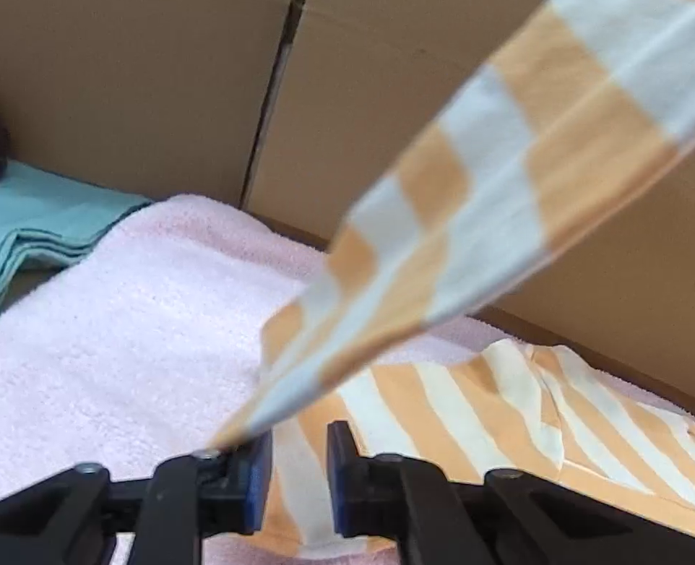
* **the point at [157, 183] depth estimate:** 39 cm
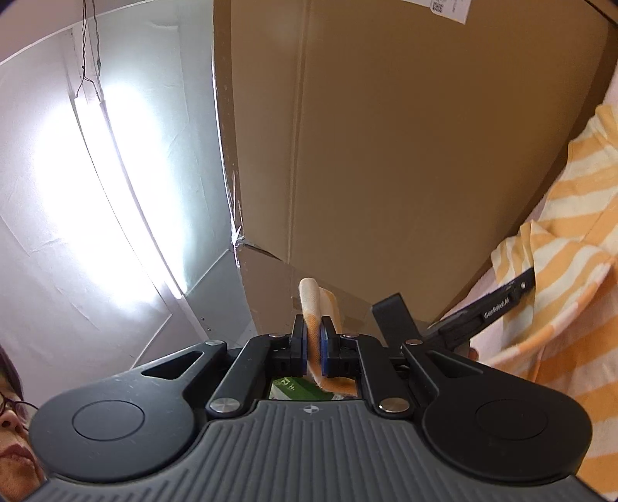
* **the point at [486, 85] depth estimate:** 26 cm
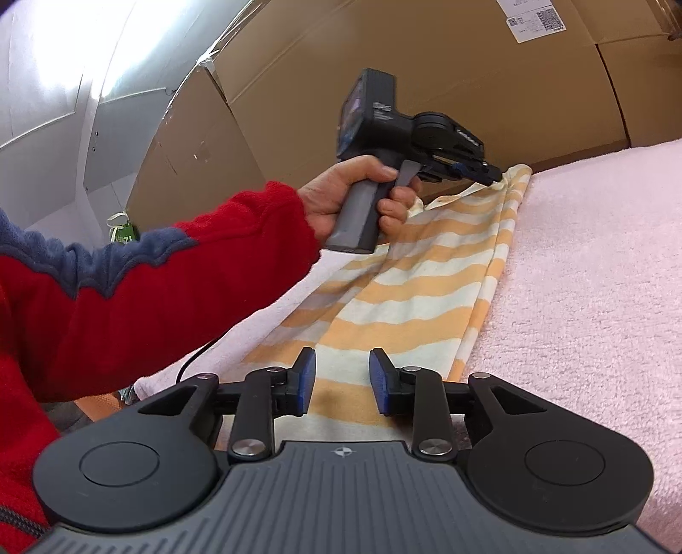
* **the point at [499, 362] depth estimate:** 13 cm
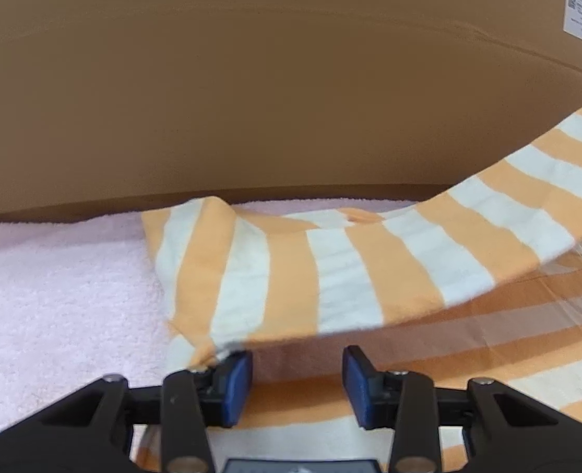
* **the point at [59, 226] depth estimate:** 28 cm
